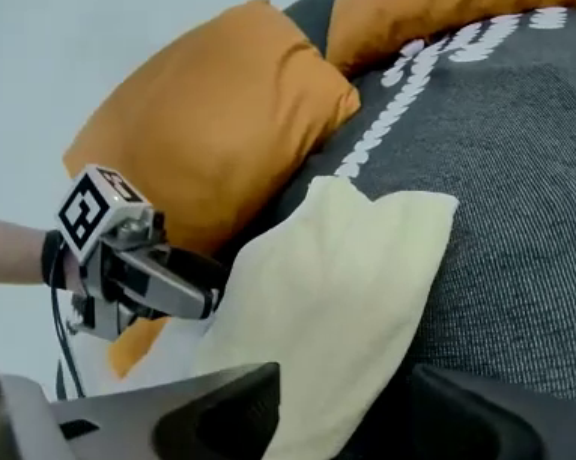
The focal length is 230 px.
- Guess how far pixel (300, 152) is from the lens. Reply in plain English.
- Somewhere near 34.8cm.
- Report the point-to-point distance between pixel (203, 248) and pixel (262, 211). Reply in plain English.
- Straight line: 11.1cm.
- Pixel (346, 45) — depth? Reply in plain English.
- I'd estimate 39.4cm.
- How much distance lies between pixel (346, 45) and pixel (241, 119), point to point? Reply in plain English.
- Around 28.2cm, point to point.
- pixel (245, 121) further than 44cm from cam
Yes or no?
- no
